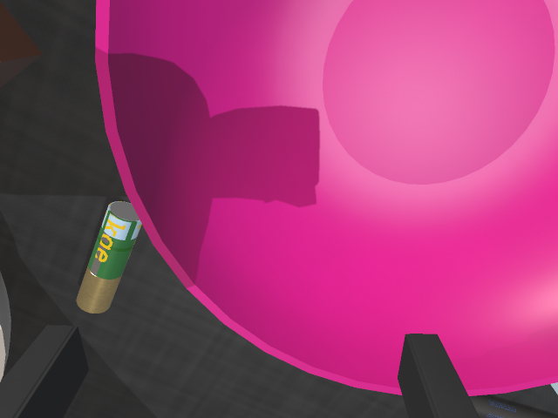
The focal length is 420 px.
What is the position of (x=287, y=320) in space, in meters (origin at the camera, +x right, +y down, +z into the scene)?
(0.003, 0.039, 0.148)

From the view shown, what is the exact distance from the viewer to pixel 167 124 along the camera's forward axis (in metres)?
0.127

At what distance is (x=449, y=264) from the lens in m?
0.167

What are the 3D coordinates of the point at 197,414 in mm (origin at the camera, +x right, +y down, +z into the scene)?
(-44, 110, 227)

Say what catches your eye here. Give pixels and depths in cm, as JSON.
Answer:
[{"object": "bowl", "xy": [349, 174], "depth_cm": 16.2}, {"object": "battery", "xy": [109, 257], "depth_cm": 16.9}]

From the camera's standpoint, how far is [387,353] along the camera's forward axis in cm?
15.3

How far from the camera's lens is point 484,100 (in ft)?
0.492

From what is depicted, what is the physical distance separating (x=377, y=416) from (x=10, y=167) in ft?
0.692

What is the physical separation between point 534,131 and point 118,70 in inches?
5.57

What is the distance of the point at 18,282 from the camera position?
193 mm

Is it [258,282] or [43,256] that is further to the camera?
[43,256]

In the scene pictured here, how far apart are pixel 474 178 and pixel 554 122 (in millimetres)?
33

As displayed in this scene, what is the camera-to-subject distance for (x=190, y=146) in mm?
135

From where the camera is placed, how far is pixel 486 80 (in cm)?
14.7

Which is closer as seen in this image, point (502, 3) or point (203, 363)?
point (502, 3)

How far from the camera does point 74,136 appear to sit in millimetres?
163

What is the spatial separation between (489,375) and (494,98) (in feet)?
0.316

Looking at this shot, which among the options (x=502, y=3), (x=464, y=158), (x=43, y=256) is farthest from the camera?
(x=43, y=256)
